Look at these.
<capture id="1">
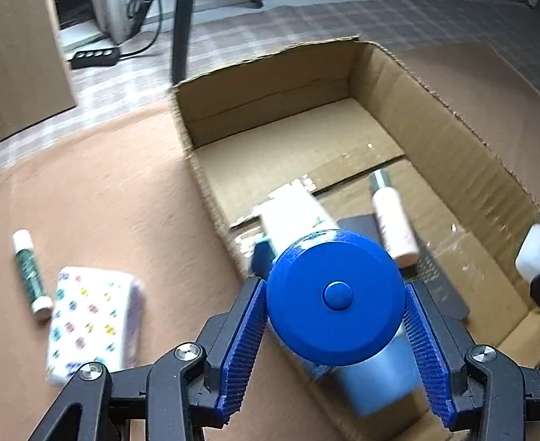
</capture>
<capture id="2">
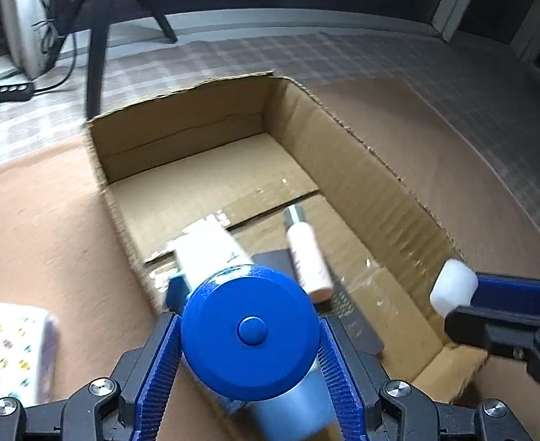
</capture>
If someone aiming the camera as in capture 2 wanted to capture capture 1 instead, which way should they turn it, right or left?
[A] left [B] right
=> A
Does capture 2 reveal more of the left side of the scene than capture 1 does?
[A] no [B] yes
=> A
